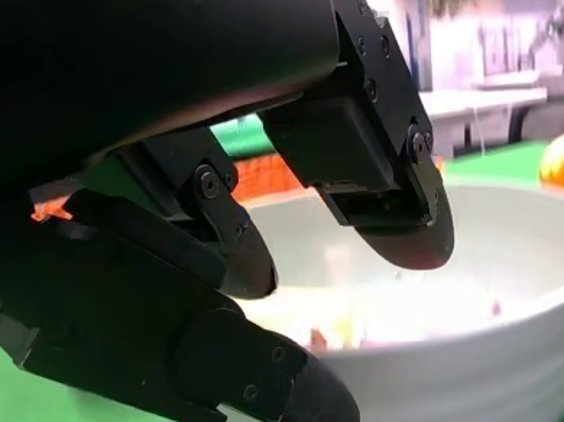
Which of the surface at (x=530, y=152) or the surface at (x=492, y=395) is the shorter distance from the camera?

It looks like the surface at (x=492, y=395) is nearer.

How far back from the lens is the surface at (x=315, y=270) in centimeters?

Estimated at 35.0cm.

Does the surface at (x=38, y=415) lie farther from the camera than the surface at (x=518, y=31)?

no

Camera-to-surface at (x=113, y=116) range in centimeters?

Maybe 7.7cm.

